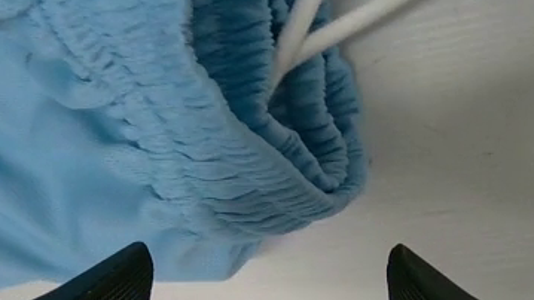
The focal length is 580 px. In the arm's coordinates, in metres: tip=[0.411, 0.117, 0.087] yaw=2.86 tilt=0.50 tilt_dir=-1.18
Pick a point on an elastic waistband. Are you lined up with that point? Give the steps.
Elastic waistband: at (247, 124)
Where the gripper would land: (307, 194)
Offset right in the image: about -0.019 m
Offset up in the image: about 0.022 m
Image right, in the arm's axes = (cos(yaw), sin(yaw)) = (cos(2.86), sin(2.86)) = (-0.961, 0.278)
Image up, in the arm's axes = (-sin(yaw), cos(yaw)) = (-0.278, -0.961)
Move = offset right * image right + offset up * image up = -0.019 * (-0.961, 0.278) + 0.022 * (-0.278, -0.961) = (0.012, -0.026) m
Goal = tip + move = (0.411, 0.117) + (0.012, -0.026) = (0.423, 0.091) m
Distance to move = sqrt(0.012^2 + (-0.026)^2) = 0.029 m
Lined up (within 0.02 m)? 0.029 >= 0.02, so no
